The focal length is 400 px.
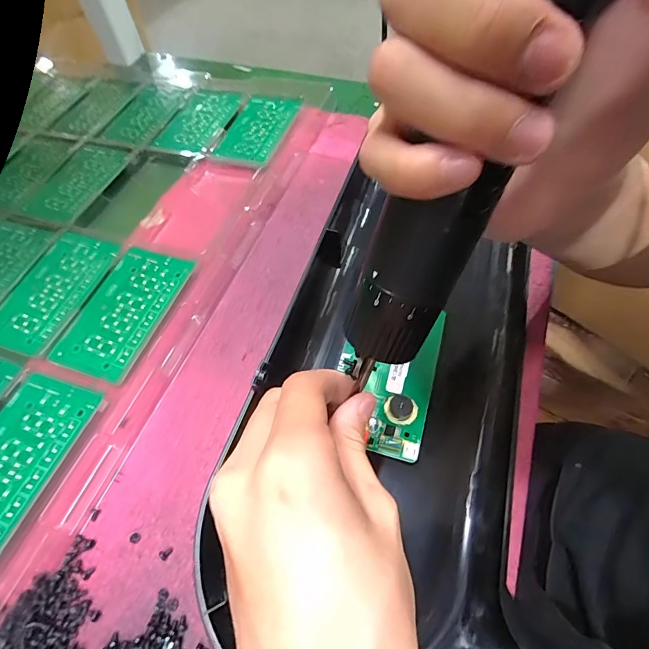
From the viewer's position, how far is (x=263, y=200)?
35.6 cm

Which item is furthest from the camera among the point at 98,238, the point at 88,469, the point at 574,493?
the point at 574,493

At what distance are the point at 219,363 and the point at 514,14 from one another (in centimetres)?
24.2

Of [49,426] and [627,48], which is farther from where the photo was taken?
[49,426]

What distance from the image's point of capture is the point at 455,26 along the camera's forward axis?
9.2 centimetres

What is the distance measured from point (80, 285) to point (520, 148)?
32.0 cm

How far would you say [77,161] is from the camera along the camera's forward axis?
0.404m

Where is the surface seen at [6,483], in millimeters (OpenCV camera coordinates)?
(-181, 91, 229)

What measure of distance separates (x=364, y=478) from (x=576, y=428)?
15.24 inches

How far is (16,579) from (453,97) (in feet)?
0.953

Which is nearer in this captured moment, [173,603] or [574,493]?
[173,603]

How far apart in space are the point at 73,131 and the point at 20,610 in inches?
17.33

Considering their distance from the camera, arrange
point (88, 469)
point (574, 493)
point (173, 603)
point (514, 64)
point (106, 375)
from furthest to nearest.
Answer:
point (574, 493), point (106, 375), point (88, 469), point (173, 603), point (514, 64)

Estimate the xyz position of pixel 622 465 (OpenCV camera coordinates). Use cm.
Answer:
(28.8, 13.6, 39.0)

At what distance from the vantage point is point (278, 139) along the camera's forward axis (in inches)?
15.79

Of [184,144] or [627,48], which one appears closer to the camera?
[627,48]

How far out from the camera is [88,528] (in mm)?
224

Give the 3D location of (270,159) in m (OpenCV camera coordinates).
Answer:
(-0.052, -0.158, 0.386)

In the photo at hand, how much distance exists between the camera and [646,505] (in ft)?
1.154

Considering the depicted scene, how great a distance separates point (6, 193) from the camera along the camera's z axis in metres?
0.388

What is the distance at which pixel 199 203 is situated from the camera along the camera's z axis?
36.4 cm

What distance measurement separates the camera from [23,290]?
12.36 inches

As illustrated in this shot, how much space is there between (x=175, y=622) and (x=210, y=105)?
459 mm
